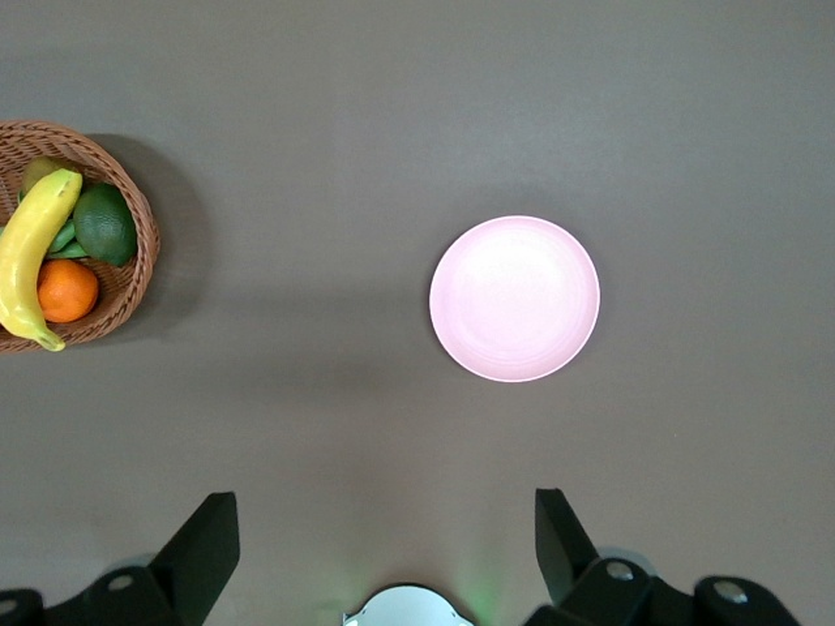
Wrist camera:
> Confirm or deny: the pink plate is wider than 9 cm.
yes
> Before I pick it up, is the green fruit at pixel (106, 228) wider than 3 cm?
yes
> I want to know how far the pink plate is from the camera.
Close to 60.4 cm.
